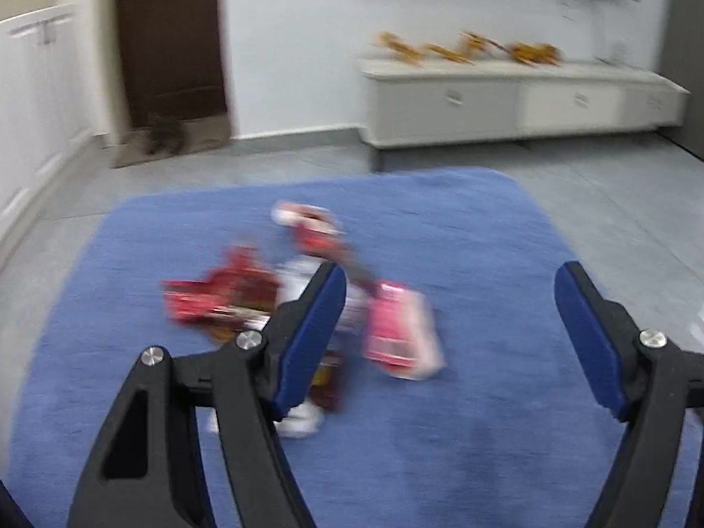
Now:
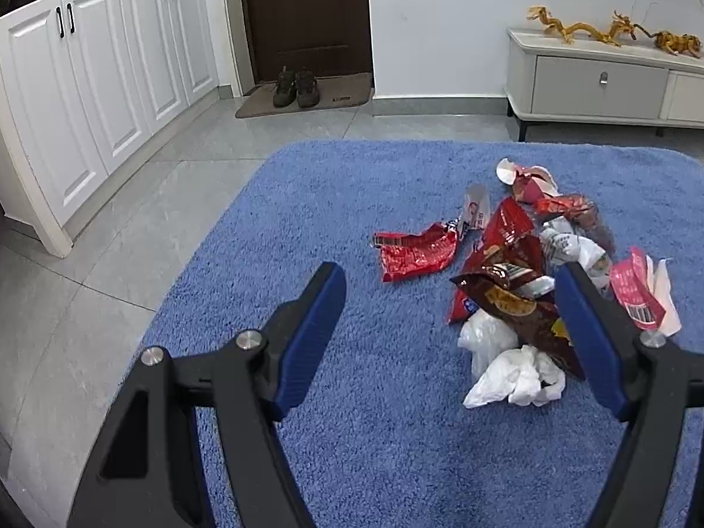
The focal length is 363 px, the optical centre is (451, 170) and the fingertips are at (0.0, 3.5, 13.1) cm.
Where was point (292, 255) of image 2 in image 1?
[115, 305]
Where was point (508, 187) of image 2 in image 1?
[286, 229]
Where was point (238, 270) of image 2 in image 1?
[78, 321]
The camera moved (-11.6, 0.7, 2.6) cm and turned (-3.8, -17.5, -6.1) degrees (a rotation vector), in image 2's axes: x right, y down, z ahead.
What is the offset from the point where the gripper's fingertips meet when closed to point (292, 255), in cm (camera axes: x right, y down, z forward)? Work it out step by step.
Match in image 1: (115, 305)
Lens distortion: too large to triangulate
Depth ≈ 29.1 cm
Right of the camera ≈ -13.9 cm
Down from the camera ≈ 7.5 cm
Offset = (right, down, depth) - fingertips = (-13.9, 7.5, 29.1) - (0.0, 3.5, 13.1) = (-13.9, 4.0, 16.0) cm
Is that point where the fingertips would close? no
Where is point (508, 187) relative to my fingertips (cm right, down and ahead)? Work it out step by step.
Match in image 1: (286, 229)
Lens distortion: too large to triangulate
Depth ≈ 37.2 cm
Right of the camera = (x - centre x) · depth / focal length = (508 - 451) · 37.2 / 363 = 5.8 cm
Down from the camera = (y - centre y) · depth / focal length = (187 - 170) · 37.2 / 363 = 1.7 cm
Offset = (right, down, depth) - fingertips = (5.8, 1.7, 37.2) - (0.0, 3.5, 13.1) = (5.8, -1.8, 24.1) cm
Is that point where the fingertips would close? no
